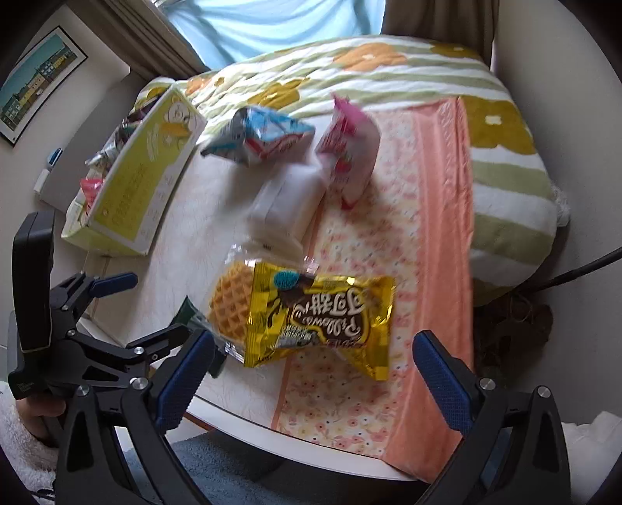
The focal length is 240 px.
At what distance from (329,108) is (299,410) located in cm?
66.8

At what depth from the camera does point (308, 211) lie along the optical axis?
0.231 meters

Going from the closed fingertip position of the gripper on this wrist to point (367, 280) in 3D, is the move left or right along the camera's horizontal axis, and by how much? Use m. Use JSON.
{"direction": "right", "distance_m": 0.042}

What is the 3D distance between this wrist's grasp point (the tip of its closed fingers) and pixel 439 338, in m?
0.087

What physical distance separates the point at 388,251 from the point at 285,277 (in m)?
0.098

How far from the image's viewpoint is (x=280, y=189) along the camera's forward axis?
23.3 cm

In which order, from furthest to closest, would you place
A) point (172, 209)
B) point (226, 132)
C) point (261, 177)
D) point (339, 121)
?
point (172, 209)
point (261, 177)
point (226, 132)
point (339, 121)

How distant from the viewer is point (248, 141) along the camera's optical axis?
24.5 cm

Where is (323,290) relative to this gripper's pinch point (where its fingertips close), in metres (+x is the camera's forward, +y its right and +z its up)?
(0.043, 0.007, 0.018)

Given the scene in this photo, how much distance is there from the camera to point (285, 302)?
0.591 ft

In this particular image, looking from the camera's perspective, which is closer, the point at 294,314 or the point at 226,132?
the point at 294,314

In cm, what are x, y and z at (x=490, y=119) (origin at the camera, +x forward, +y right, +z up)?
(39.5, 46.0, 37.5)

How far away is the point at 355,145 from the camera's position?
0.649 ft

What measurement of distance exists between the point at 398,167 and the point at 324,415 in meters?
0.263

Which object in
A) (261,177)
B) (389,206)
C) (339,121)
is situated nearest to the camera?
(339,121)

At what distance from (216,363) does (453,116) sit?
0.392 meters

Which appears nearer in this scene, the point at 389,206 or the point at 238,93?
the point at 389,206

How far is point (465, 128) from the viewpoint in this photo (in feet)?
0.600

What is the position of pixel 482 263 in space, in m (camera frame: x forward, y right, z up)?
(0.383, 0.336, 0.003)

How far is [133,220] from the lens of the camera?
0.272 meters

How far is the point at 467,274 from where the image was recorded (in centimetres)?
13.1

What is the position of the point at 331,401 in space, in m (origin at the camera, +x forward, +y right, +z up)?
(0.184, 0.017, -0.119)

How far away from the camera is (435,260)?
195 mm

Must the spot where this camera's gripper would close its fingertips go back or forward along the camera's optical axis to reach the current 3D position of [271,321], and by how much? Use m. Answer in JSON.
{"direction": "forward", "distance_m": 0.048}

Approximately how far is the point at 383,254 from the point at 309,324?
9.9 cm

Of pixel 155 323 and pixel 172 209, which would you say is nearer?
pixel 155 323

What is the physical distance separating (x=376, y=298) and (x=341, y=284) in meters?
0.032
